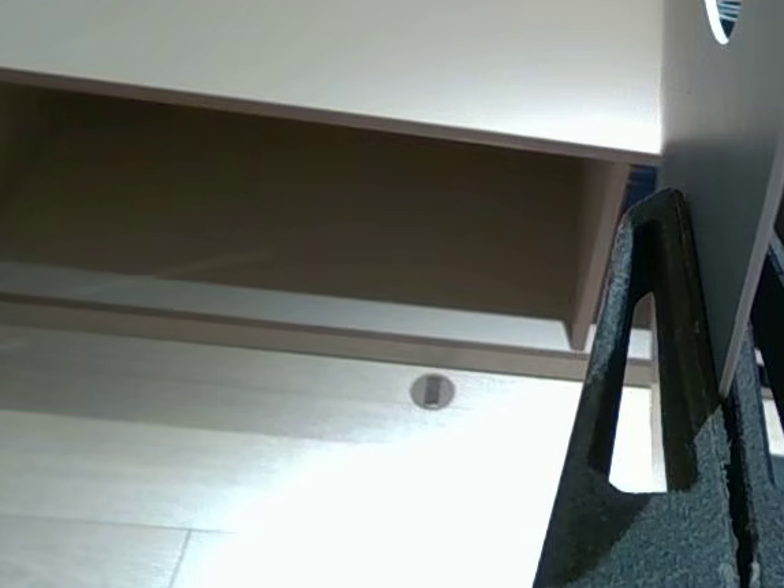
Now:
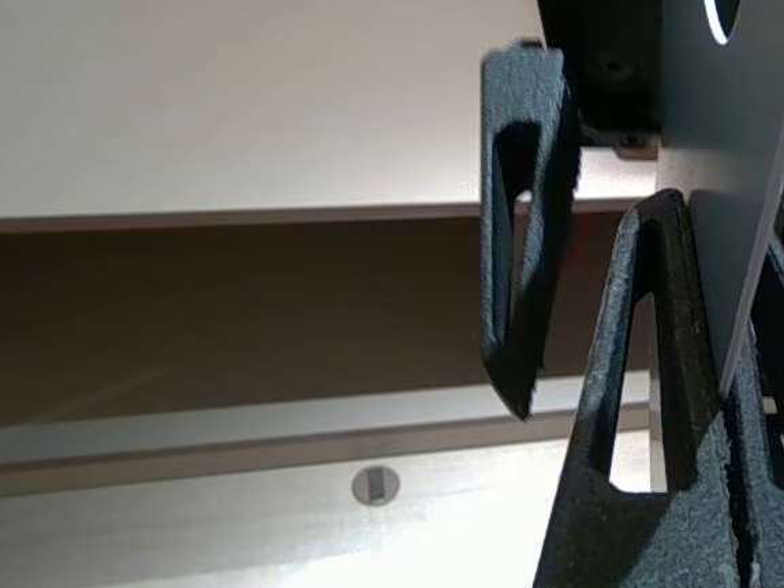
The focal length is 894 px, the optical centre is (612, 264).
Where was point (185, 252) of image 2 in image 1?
[308, 153]
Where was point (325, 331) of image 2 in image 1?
[416, 245]
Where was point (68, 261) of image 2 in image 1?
[209, 144]
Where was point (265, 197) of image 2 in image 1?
[368, 104]
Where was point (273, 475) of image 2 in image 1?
[347, 363]
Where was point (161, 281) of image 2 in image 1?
[284, 174]
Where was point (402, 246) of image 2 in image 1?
[502, 181]
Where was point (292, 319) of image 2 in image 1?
[390, 228]
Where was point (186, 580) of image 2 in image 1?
[255, 437]
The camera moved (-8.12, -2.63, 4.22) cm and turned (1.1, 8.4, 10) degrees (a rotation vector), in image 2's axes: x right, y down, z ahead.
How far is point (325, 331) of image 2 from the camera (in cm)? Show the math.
Same point in image 1: (416, 245)
Lens distortion: small
With the camera's turn undone = (416, 245) rotated by (-1.1, -8.4, -10) degrees = (275, 309)
Parallax in x = 275 − 325 = -50 px
Pixels from centre = 275 − 612 = -337 px
Depth = (focal length × move right − pixels from centre × move ahead) / parallax = (894 × (-8.12) − (-337) × 4.22) / (-50) = (-7259.28 − (-1422.14)) / (-50) = -5837.14 / (-50) = 116.7 cm
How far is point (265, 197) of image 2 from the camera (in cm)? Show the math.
Same point in image 1: (368, 104)
Lens distortion: small
With the camera's turn undone = (368, 104) rotated by (-1.1, -8.4, -10) degrees = (197, 172)
Parallax in x = 197 − 265 = -68 px
Pixels from centre = 197 − 612 = -415 px
Depth = (focal length × move right − pixels from centre × move ahead) / parallax = (894 × (-8.12) − (-415) × 4.22) / (-68) = (-7259.28 − (-1751.3)) / (-68) = -5507.98 / (-68) = 81.0 cm
